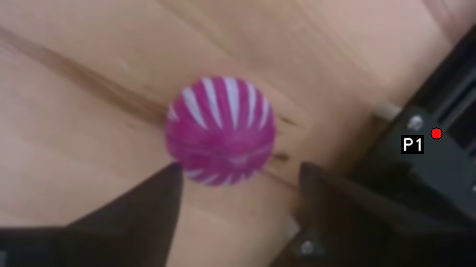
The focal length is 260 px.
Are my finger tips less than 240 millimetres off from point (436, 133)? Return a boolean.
True
